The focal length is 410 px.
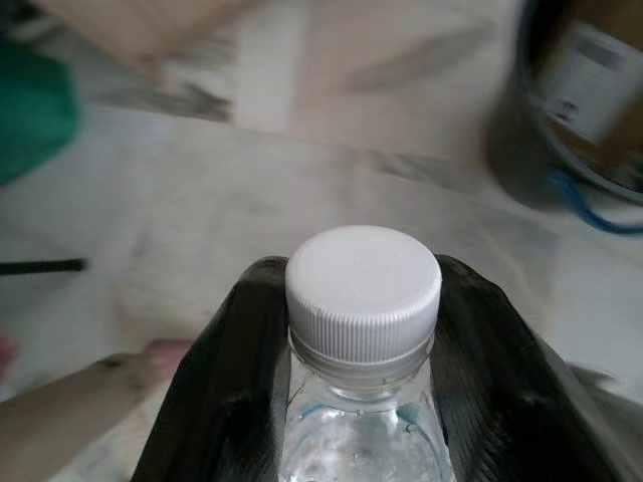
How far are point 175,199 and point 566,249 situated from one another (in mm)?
689

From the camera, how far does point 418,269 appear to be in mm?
74

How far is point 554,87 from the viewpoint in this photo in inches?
19.96

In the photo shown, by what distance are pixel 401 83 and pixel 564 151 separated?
1.564ft

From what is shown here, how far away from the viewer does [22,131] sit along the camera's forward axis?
0.79 m

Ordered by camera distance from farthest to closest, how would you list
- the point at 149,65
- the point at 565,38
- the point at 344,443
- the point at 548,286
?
the point at 149,65, the point at 548,286, the point at 565,38, the point at 344,443

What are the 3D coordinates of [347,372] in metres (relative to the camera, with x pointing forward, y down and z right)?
(0.071, 0.023, 0.004)

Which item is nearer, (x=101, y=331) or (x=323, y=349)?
(x=323, y=349)

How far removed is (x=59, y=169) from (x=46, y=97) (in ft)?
0.46

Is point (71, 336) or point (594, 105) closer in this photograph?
point (594, 105)

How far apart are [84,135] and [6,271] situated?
1.013 ft

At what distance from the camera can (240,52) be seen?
2.615 ft

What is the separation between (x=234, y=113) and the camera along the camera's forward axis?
78.8 cm

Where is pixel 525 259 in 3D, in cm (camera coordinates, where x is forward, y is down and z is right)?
(62.8, 3.3, 31.2)

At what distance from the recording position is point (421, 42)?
779 millimetres

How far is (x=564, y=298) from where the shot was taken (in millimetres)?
611

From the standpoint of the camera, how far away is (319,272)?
74mm

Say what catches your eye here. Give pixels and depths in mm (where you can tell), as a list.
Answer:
- bin (578, 111): 500 mm
- clear plastic bottle (362, 421)
- white cap (364, 285): 70 mm
